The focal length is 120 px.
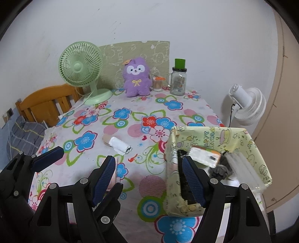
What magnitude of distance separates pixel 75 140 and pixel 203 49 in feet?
2.552

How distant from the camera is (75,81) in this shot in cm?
40.6

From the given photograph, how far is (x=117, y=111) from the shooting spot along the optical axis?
18.13 inches

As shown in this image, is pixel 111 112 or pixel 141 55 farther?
pixel 141 55

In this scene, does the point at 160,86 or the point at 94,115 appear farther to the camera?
the point at 160,86

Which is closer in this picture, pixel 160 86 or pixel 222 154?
pixel 222 154

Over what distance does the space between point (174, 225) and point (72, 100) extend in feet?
2.890

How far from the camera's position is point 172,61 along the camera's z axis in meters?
0.573

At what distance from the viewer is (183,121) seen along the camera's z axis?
0.392 meters

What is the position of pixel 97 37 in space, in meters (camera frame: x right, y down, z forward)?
(-0.285, -0.512, 0.447)

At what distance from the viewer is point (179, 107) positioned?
18.50 inches

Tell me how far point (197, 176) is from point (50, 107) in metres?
1.025

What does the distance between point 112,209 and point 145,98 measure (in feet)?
1.684

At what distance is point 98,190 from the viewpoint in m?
0.069

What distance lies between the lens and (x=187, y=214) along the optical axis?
0.333ft

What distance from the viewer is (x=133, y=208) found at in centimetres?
18.7

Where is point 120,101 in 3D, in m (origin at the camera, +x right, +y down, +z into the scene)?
(-0.132, -0.124, 0.524)
